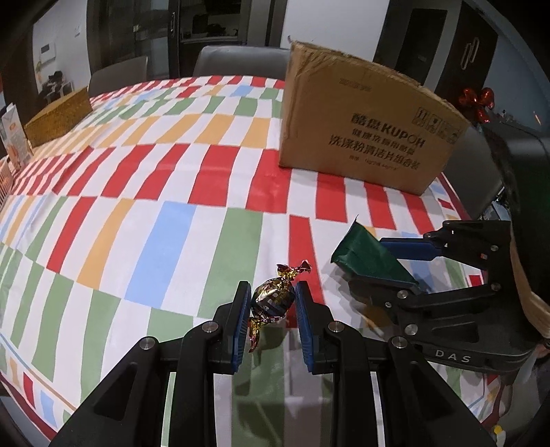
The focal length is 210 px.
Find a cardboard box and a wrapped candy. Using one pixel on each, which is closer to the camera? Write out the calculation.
Cardboard box: at (364, 127), depth ~ 19.3 cm
Wrapped candy: at (272, 301), depth ~ 10.7 cm
Compare the depths: 10.7 < 19.3
Answer: wrapped candy
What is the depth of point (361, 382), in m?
0.047
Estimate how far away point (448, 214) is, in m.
0.259
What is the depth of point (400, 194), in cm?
26.3
